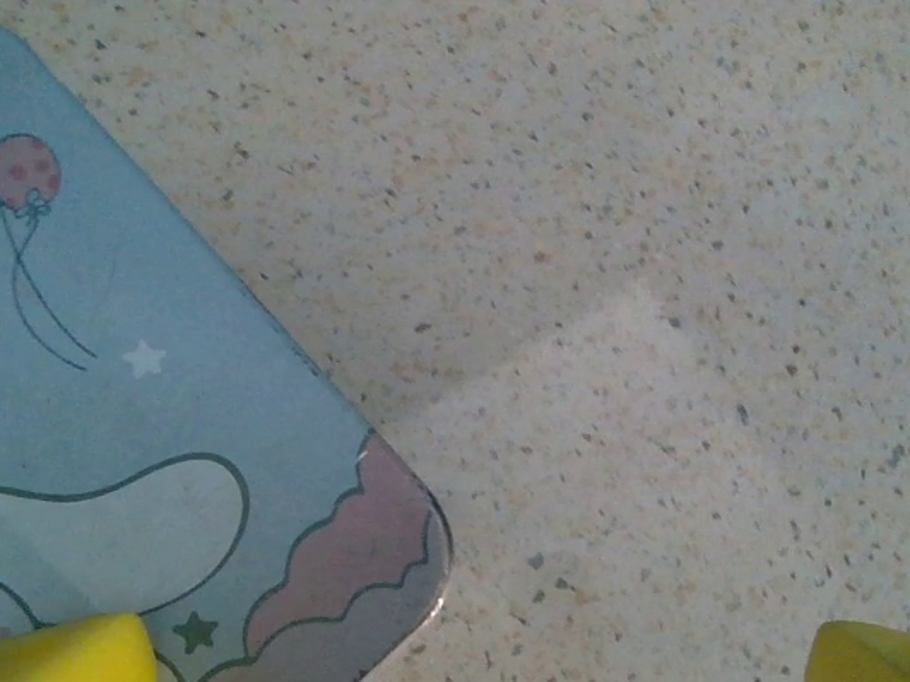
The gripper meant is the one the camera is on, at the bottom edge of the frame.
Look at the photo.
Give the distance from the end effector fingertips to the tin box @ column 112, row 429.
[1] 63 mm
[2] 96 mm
[1]

